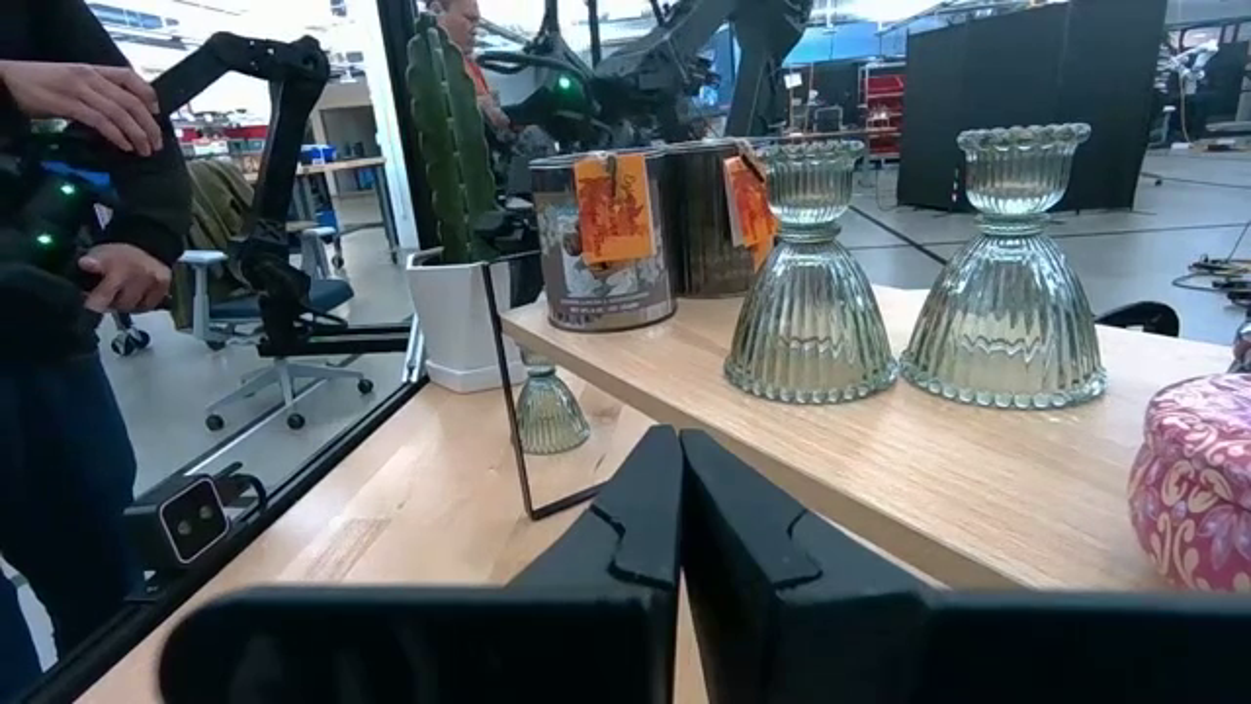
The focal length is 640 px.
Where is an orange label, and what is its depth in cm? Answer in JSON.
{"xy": [610, 176], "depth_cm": 31.3}
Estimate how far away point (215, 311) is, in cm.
205.5
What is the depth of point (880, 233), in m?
4.820
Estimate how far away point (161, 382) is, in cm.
308.3
